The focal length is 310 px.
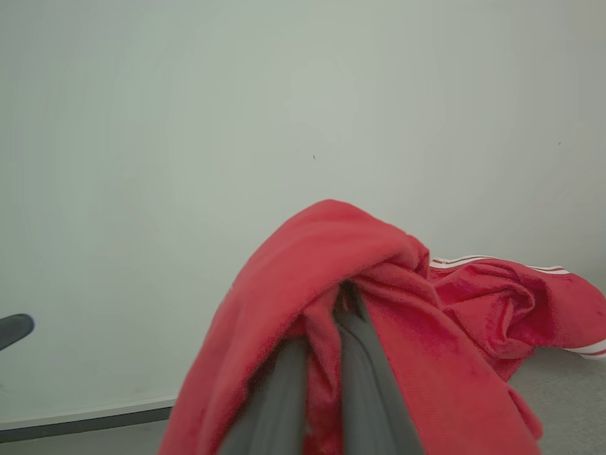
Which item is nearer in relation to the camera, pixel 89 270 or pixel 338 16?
pixel 338 16

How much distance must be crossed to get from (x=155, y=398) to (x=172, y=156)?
609 mm

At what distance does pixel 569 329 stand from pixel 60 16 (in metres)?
0.881

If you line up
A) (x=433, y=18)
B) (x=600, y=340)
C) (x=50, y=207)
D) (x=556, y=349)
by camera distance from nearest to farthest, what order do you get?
(x=600, y=340), (x=556, y=349), (x=433, y=18), (x=50, y=207)

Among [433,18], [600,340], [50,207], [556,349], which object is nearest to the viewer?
[600,340]

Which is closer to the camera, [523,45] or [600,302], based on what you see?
[600,302]

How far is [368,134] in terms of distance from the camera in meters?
0.638

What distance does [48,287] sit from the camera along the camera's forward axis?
716mm

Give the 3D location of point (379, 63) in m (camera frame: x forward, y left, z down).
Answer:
(0.605, -0.148, -0.315)

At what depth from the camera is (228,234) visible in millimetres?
689

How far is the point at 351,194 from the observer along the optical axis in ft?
2.187

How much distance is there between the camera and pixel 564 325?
0.243 metres

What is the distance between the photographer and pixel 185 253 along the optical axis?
0.698m

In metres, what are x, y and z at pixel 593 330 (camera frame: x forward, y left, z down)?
(0.232, -0.248, 0.087)

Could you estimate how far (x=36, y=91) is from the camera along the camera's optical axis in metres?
0.620

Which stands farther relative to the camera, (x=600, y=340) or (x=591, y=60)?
(x=591, y=60)

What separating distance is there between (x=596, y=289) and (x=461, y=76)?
0.504 meters

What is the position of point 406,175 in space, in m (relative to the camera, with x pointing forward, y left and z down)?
(0.656, -0.222, -0.111)

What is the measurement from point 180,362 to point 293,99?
66.3cm

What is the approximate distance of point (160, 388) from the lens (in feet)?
2.560

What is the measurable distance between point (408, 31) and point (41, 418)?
1.258 metres

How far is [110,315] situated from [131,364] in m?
0.139

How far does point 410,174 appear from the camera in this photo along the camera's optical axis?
2.149 feet
